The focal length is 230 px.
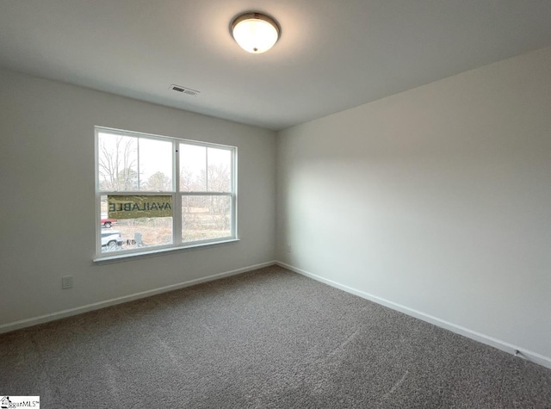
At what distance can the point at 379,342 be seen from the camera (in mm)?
2119

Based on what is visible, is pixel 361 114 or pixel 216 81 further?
pixel 361 114

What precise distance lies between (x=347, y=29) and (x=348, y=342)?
8.34 ft

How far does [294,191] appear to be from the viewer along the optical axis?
4047mm

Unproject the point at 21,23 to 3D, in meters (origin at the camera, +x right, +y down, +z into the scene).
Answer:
(-1.74, -1.24, 1.59)

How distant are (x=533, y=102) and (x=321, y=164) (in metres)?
2.21

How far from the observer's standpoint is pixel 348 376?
1.71 metres

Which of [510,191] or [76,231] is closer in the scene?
[510,191]

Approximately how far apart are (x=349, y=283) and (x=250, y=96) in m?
2.79

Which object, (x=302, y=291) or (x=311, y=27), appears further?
(x=302, y=291)

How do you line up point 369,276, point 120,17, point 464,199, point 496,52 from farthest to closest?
point 369,276 > point 464,199 > point 496,52 > point 120,17

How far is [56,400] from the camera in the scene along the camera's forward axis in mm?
1489

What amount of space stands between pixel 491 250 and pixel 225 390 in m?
2.51

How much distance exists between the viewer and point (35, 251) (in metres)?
2.35

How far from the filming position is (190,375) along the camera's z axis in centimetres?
172

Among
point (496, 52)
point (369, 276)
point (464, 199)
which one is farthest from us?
point (369, 276)

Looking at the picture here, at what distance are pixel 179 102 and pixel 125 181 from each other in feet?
3.97

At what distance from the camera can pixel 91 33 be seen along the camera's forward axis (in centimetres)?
169

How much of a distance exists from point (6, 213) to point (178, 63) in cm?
217

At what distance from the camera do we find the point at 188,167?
11.3ft

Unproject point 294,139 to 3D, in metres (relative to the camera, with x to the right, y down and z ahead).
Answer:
(0.33, -1.12, 4.01)

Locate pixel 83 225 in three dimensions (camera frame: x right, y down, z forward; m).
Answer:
(-2.15, 0.23, 2.60)

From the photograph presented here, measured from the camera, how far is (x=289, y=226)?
4.16 m
